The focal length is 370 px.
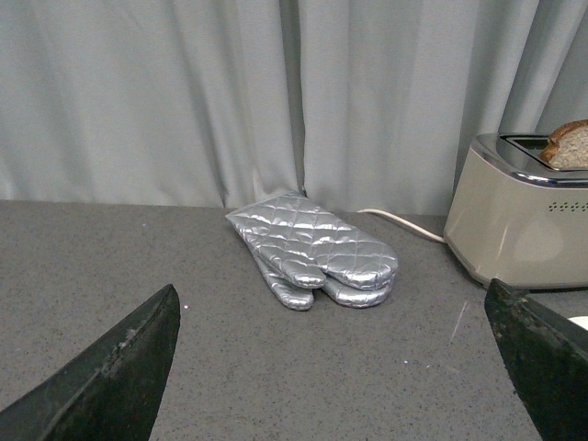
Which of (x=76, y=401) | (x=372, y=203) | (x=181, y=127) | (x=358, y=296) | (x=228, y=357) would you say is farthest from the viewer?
(x=372, y=203)

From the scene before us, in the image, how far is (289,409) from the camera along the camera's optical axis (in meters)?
0.360

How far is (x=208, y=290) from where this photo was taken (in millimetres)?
500

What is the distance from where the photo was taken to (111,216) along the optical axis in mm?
654

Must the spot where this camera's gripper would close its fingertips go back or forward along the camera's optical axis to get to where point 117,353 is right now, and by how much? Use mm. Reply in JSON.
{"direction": "back", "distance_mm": 31}

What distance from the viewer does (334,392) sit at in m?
0.377

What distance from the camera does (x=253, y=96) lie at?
22.47 inches

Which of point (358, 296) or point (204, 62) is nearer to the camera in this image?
point (358, 296)

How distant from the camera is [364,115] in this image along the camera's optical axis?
59.7 centimetres

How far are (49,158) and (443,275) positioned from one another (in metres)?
0.694

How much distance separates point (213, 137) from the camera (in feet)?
2.062

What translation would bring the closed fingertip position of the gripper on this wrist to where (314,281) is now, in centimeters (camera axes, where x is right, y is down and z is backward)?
(1.6, 5.1, -35.9)

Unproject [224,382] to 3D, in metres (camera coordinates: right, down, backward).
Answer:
(-0.072, 0.164, -0.383)

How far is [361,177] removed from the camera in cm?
65.9

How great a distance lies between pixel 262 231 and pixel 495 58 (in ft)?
1.413

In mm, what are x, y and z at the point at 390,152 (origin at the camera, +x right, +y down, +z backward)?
(166, -127, -630)

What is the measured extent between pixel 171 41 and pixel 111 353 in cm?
57.5

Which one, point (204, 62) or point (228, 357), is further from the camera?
point (204, 62)

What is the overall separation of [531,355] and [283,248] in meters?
0.449

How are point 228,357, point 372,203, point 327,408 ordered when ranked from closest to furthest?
1. point 327,408
2. point 228,357
3. point 372,203

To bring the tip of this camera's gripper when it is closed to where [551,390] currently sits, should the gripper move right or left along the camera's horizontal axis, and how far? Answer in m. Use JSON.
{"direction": "right", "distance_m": 0.044}

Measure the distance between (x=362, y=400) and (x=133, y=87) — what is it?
1.813 ft

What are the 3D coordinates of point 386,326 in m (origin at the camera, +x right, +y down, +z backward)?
(0.115, 0.125, -0.456)

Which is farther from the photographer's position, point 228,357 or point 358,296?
point 358,296

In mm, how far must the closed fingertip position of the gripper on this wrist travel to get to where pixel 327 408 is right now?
308

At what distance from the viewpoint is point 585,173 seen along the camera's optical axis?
0.424 metres

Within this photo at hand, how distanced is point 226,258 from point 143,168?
244 millimetres
